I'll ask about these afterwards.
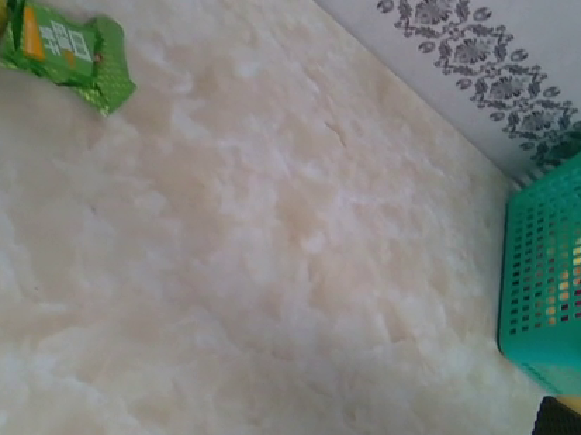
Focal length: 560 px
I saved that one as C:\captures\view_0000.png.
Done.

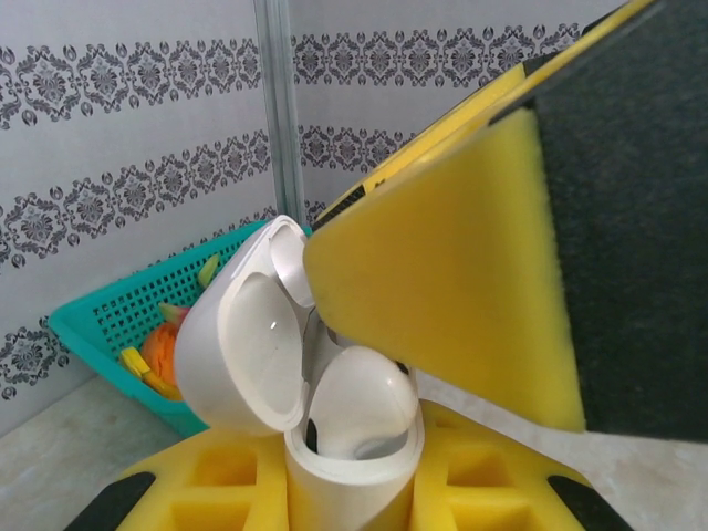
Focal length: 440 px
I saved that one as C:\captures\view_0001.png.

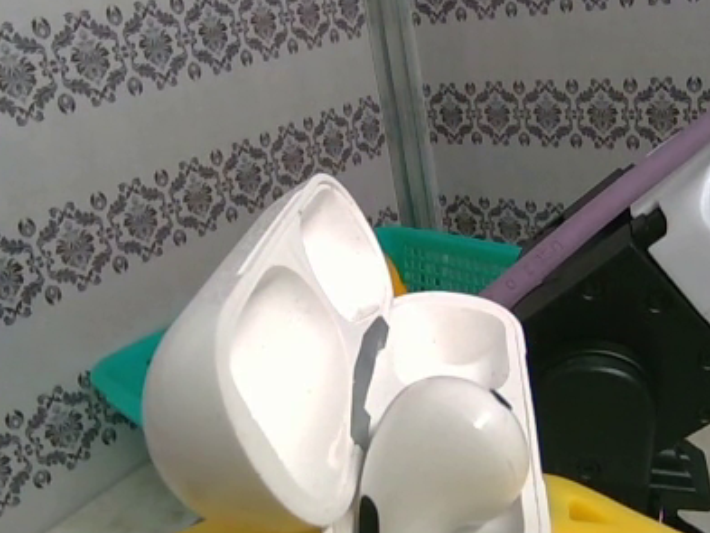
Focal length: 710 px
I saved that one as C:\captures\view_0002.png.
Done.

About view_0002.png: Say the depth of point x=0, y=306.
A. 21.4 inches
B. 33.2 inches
A
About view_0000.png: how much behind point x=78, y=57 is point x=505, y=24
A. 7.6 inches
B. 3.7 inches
A
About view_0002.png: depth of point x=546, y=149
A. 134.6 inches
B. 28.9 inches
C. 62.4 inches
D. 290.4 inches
B
